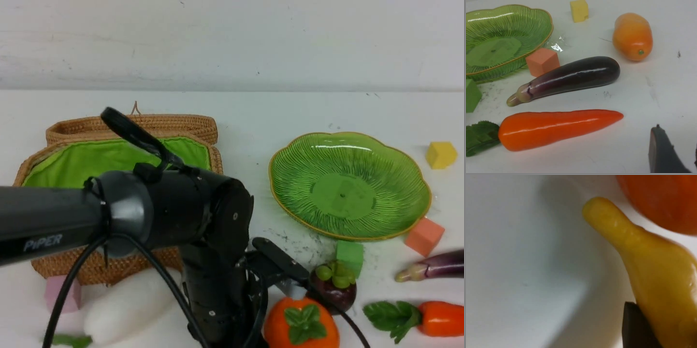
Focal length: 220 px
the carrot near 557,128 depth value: 25.6 cm.
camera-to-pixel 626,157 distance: 24.2 cm.
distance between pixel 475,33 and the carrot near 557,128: 33.3 cm.
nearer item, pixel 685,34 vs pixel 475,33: Pixel 685,34.
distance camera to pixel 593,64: 31.4 cm.
